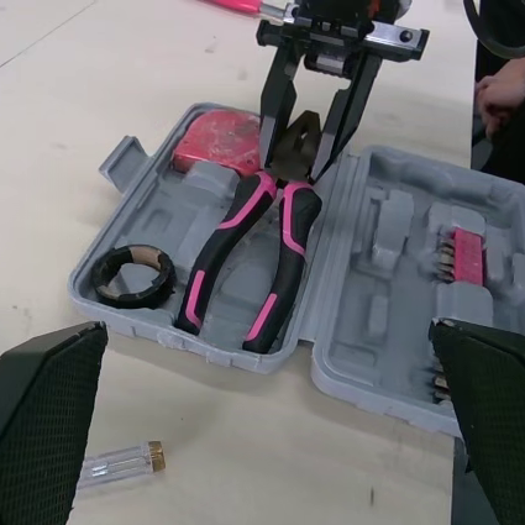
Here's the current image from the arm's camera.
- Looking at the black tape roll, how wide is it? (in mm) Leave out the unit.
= 43
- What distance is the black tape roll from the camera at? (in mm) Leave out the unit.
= 268
